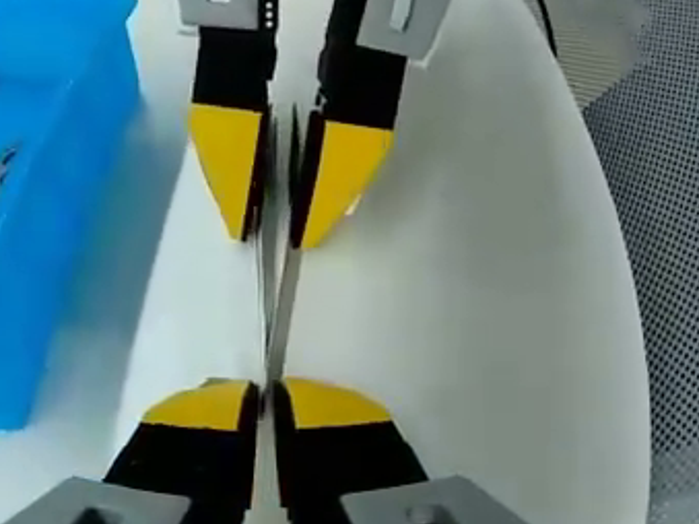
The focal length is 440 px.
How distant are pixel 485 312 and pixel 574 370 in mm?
46

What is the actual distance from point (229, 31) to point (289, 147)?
69 mm

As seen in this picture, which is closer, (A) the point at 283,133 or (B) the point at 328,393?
(B) the point at 328,393

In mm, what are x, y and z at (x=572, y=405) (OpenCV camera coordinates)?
(86, 57, 144)

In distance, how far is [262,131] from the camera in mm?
119

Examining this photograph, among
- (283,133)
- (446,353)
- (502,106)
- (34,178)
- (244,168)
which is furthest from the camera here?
(502,106)

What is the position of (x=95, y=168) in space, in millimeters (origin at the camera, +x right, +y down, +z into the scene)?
(-90, -32, 134)

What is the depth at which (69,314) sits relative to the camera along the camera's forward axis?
0.407 feet

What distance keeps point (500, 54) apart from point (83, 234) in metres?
0.230

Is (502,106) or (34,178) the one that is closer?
(34,178)

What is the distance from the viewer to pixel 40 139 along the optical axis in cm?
9.4

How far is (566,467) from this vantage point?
0.441 ft

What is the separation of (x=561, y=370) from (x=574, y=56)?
24.5cm

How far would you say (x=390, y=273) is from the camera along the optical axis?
15.3cm

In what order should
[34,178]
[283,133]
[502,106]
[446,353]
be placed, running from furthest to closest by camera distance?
1. [502,106]
2. [283,133]
3. [446,353]
4. [34,178]

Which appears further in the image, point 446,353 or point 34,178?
point 446,353

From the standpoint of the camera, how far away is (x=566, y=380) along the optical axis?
0.148 m

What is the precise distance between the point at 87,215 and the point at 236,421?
0.097m

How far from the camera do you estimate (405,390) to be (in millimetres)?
137

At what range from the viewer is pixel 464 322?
0.494 feet

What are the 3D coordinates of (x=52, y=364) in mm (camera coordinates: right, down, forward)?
(-93, 38, 116)

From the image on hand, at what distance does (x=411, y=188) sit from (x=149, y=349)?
112mm

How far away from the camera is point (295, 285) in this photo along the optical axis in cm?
14.5
